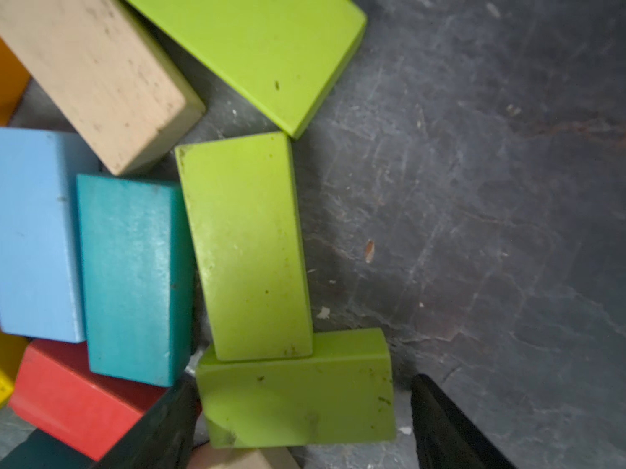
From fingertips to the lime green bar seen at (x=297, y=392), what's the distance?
0.014 m
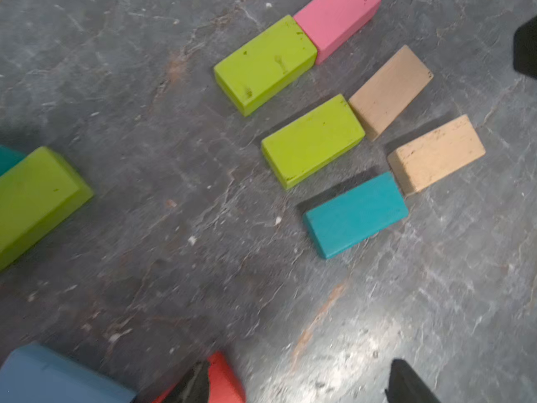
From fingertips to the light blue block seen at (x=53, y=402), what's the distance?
0.126 m
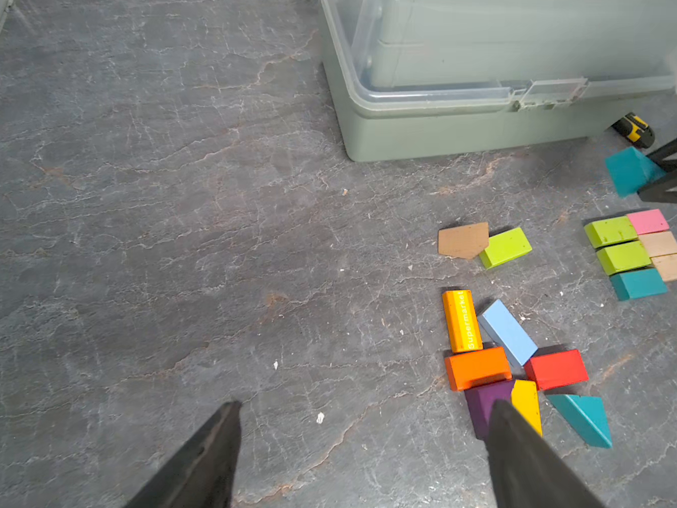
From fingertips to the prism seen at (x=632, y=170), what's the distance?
0.370 m
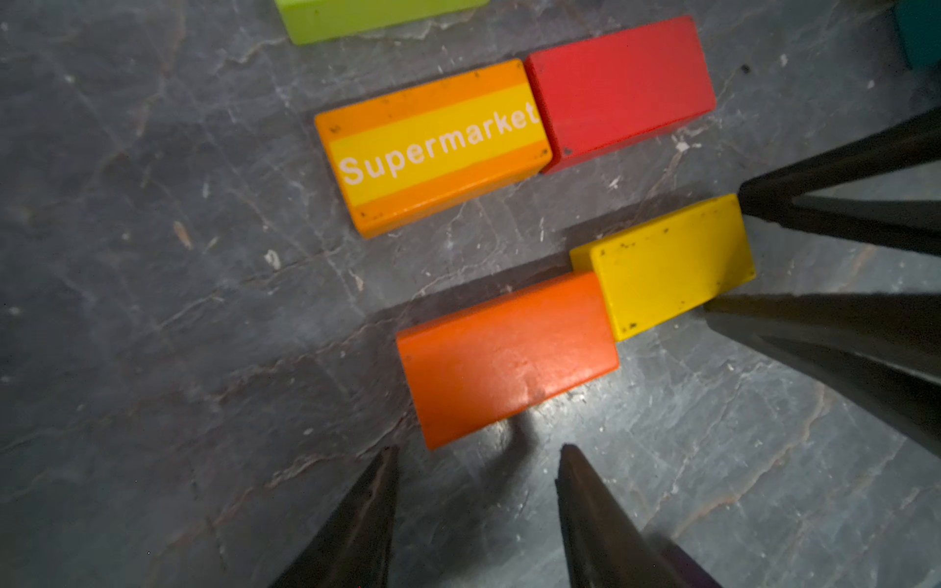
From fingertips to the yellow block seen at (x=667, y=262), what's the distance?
0.084 m
